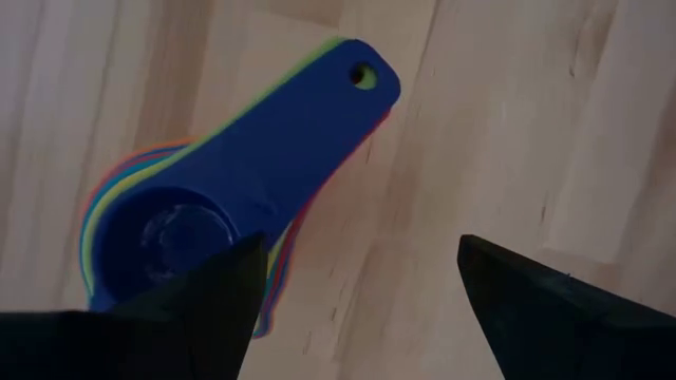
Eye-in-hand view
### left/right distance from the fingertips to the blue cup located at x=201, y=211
I need to move sideways to line up with the blue cup located at x=201, y=211, and the move is 2.4 in to the left.

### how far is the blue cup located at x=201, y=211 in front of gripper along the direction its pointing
Measured along the approach axis, the fingertips are short of the blue cup located at x=201, y=211 by 0.8 in.

